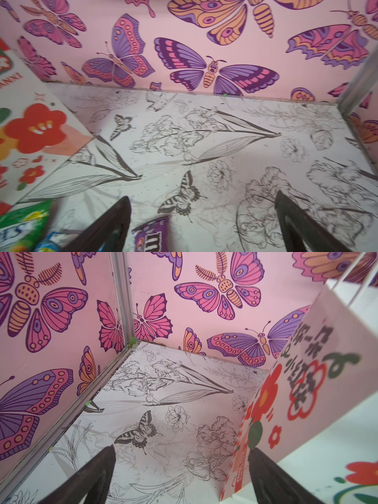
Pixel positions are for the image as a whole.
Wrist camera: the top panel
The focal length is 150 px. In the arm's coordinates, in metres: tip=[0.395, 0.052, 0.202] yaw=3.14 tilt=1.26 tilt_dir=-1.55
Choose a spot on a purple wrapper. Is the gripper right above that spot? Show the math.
Purple wrapper: pixel (151, 237)
Spot straight below the gripper: (209, 249)
Gap right in the image ≈ -0.086 m
Gap up in the image ≈ 0.012 m
Image right, in the arm's axes = (cos(yaw), sin(yaw)) = (cos(3.14), sin(3.14)) = (-1.000, 0.002)
Image up, in the arm's axes = (-sin(yaw), cos(yaw)) = (-0.002, -1.000)
Move = gap right × image right + gap up × image up = -0.086 × (-1.000, 0.002) + 0.012 × (-0.002, -1.000) = (0.086, -0.012) m
Goal = tip + move = (0.395, 0.052) + (0.086, -0.012) = (0.481, 0.040) m
Distance to move = √(0.086² + (-0.012)²) = 0.087 m
Lined up (within 0.02 m)? 0.087 ≥ 0.02, so no
